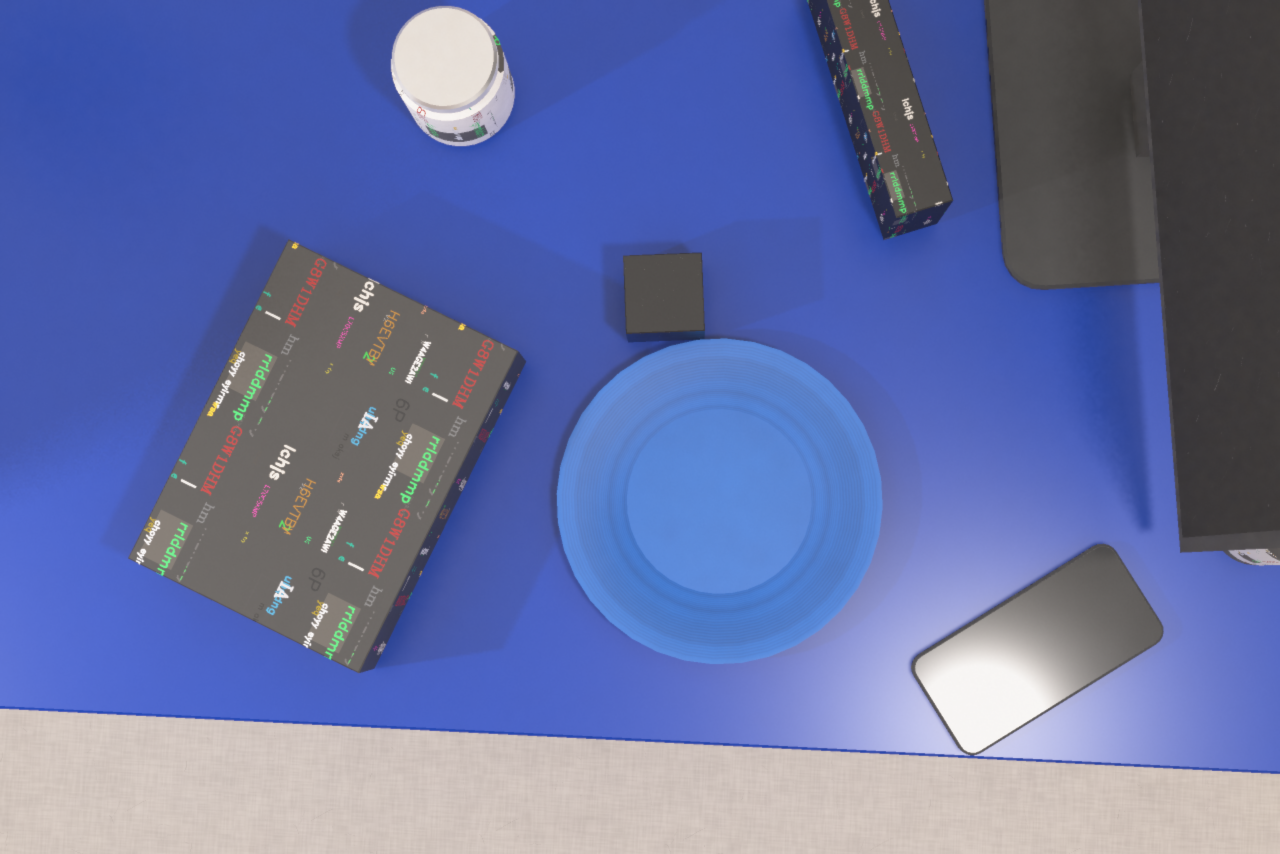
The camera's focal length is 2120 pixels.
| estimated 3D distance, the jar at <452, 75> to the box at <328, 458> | 0.8ft |
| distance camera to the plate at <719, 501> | 4.5ft |
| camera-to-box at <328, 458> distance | 4.4ft |
